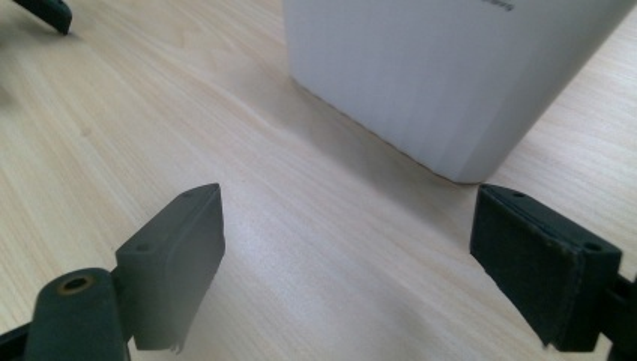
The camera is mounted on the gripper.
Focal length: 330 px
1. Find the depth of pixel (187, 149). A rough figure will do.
Its depth is about 18 centimeters.
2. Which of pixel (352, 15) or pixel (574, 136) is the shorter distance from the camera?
It looks like pixel (352, 15) is nearer.
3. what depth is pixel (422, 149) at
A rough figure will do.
I'd estimate 17 centimeters.
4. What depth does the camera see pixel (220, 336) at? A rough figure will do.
13 centimeters, roughly.
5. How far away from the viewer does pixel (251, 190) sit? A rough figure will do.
17 centimeters, roughly.
